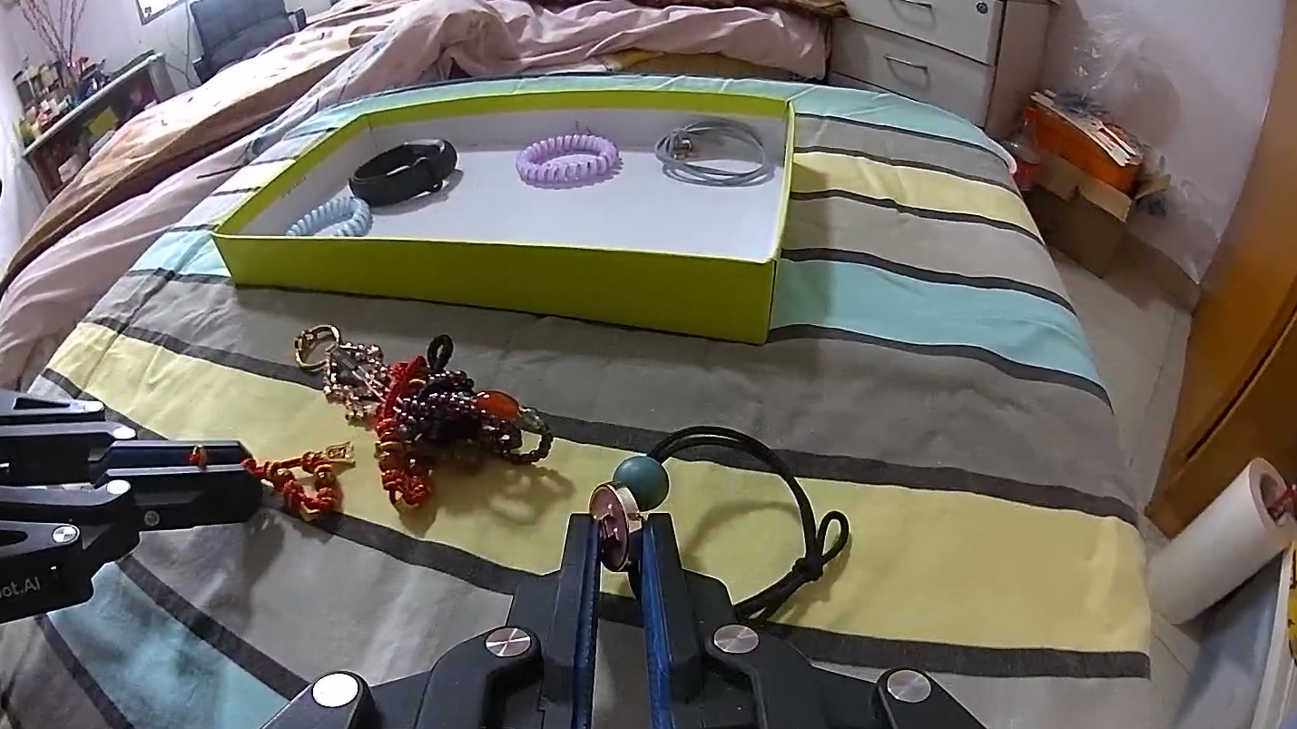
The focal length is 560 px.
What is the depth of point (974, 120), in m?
0.844
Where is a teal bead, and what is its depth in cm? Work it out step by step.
Pixel: (641, 473)
Opposite edges: (625, 459), (663, 499)
Size in the image = sqrt((663 - 625)^2 + (499 - 459)^2) = 55 px
Real size ≈ 1.3 cm
Depth = focal length * real size / size in the image = 560 * 1.3 / 55 = 13.2 cm
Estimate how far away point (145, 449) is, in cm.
13.1
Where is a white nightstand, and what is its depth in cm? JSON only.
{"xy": [958, 43], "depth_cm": 75.6}
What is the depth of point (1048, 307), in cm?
17.8
